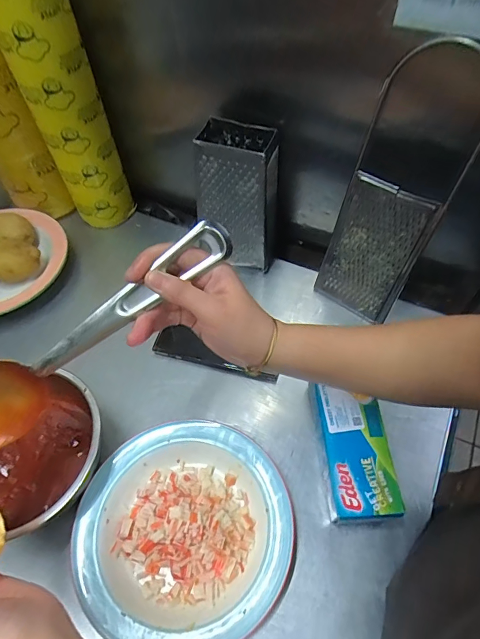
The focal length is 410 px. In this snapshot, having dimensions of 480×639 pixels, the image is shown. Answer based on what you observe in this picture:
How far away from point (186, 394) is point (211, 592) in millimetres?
215

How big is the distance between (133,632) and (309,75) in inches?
49.96

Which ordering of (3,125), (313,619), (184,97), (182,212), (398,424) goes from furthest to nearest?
(184,97) → (182,212) → (3,125) → (398,424) → (313,619)

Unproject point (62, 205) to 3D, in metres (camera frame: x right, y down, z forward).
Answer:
(-0.285, -0.183, 0.670)

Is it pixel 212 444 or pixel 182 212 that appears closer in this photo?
pixel 212 444

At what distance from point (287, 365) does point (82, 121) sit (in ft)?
1.395

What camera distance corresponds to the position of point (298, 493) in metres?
0.436

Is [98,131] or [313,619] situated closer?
[313,619]

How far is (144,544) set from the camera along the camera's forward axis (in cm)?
39.4

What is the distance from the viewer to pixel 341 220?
0.508 metres

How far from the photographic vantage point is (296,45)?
3.121ft

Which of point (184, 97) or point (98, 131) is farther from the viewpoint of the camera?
point (184, 97)

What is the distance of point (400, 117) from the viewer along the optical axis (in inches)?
24.42

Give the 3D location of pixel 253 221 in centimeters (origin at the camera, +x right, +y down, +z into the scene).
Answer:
(1.8, -12.8, 53.9)

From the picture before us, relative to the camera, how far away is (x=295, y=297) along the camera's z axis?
0.582 meters

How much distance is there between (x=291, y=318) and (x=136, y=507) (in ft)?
1.001

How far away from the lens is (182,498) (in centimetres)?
41.1

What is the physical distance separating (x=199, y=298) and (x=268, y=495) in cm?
22.9

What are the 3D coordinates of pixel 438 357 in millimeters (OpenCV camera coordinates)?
(170, 33, 341)

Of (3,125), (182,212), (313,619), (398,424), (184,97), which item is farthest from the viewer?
(184,97)

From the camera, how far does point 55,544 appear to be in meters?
0.427

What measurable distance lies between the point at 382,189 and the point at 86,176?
0.409 metres

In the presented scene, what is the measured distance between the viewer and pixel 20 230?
2.022ft
